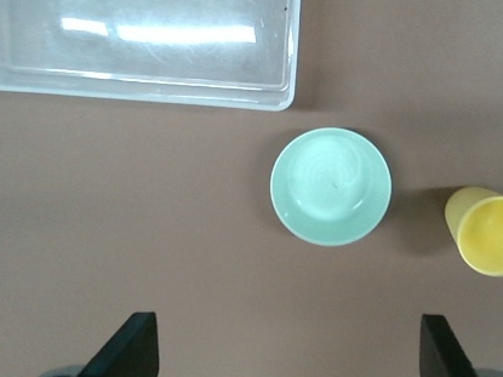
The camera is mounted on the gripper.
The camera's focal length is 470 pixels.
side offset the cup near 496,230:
7.9 in right.
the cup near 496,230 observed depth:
19.6 in.
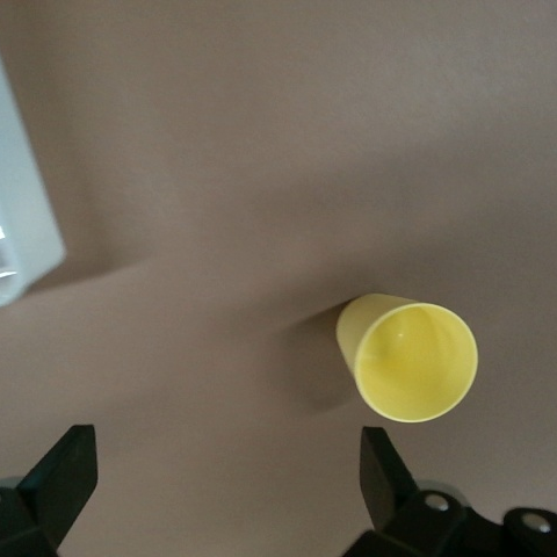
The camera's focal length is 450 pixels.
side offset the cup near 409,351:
4.9 in right.
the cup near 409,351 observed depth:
13.3 in.
